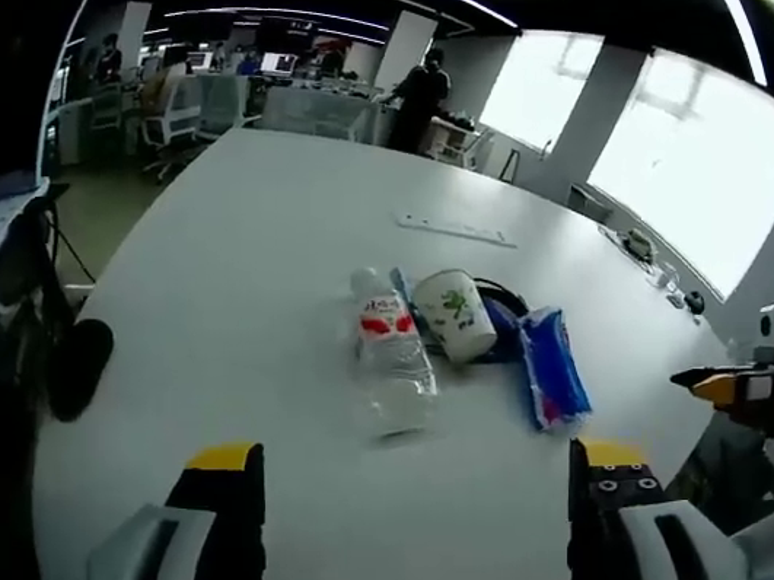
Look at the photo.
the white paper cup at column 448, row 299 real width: 2.2 inches.
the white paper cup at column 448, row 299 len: 3.7 inches.
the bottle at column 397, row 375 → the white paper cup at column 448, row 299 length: 3.5 inches.
